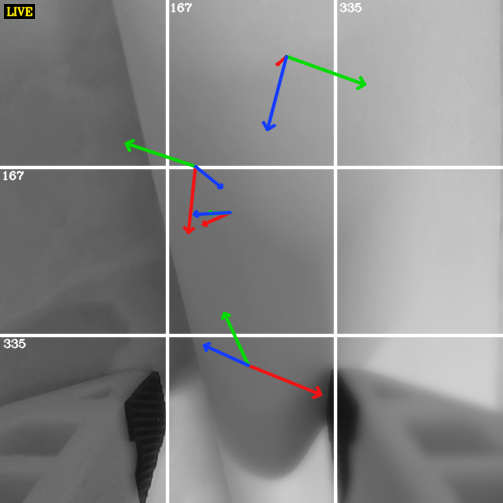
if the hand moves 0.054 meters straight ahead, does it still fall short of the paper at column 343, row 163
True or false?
false
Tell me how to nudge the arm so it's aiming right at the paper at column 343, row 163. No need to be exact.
right: 0.02 meters, up: 0.04 meters
